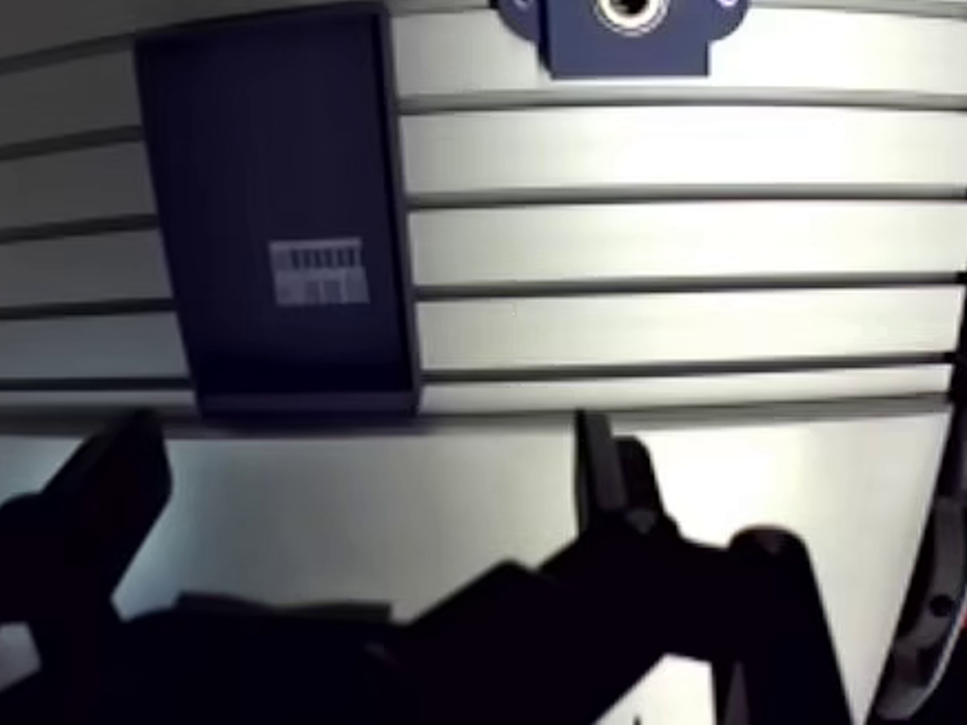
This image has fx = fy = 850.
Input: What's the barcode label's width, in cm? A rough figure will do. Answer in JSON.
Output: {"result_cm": 3}
